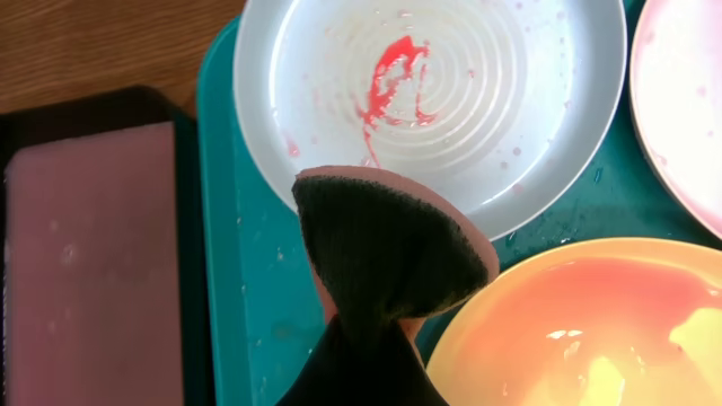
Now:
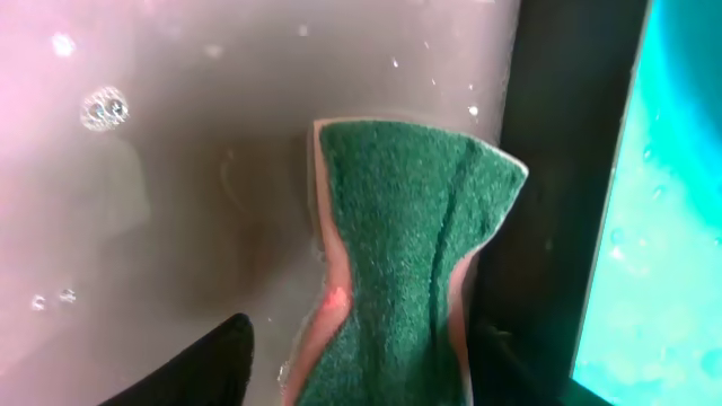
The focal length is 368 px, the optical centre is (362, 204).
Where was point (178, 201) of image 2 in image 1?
[102, 270]
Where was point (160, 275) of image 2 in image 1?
[99, 304]
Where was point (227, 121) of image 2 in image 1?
[116, 233]
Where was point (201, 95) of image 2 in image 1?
[106, 224]
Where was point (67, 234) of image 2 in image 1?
[67, 291]
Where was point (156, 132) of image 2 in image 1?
[93, 243]
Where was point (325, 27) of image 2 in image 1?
[144, 187]
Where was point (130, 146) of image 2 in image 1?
[85, 250]
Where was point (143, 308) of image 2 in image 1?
[94, 320]
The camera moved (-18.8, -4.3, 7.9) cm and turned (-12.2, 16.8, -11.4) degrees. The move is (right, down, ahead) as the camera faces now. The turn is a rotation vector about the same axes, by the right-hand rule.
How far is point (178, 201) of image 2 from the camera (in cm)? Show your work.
Same point in image 1: (102, 270)
Lens distortion: small
Without the rotation = (102, 270) rotated by (12.2, -16.8, 11.4) degrees = (-112, 116)
Shift in x = -112 - 178 = -290 px
Pixels from centre = -112 - 362 = -474 px
Depth = (focal length * move right - pixels from centre * move ahead) / shift = (368 * (-18.8) - (-474) * 7.9) / (-290) = (-6918.4 - (-3744.6)) / (-290) = -3173.8 / (-290) = 10.9 cm
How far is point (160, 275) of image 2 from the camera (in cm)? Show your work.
Same point in image 1: (99, 304)
Lens distortion: small
Without the rotation = (99, 304) rotated by (12.2, -16.8, 11.4) degrees = (-117, 160)
Shift in x = -117 - 160 = -277 px
Pixels from centre = -117 - 362 = -479 px
Depth = (focal length * move right - pixels from centre * move ahead) / shift = (368 * (-18.8) - (-479) * 7.9) / (-277) = (-6918.4 - (-3784.1)) / (-277) = -3134.3 / (-277) = 11.3 cm
